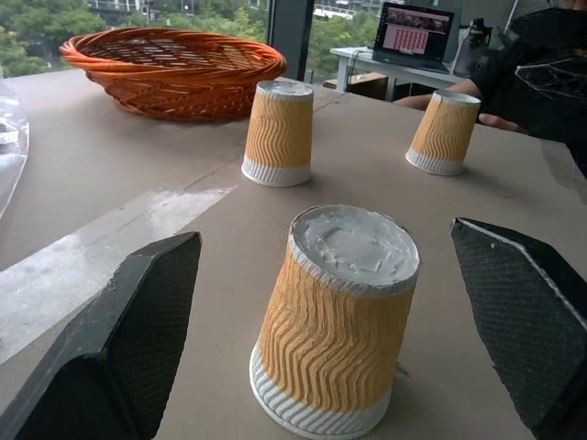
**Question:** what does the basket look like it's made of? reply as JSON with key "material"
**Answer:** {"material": "woven wicker"}

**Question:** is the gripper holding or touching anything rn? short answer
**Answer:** Nothing, the jaws are open

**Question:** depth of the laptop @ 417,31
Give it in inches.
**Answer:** 52.9 inches

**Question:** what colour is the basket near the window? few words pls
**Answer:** Orange-brown

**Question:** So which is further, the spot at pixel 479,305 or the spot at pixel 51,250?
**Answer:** the spot at pixel 51,250

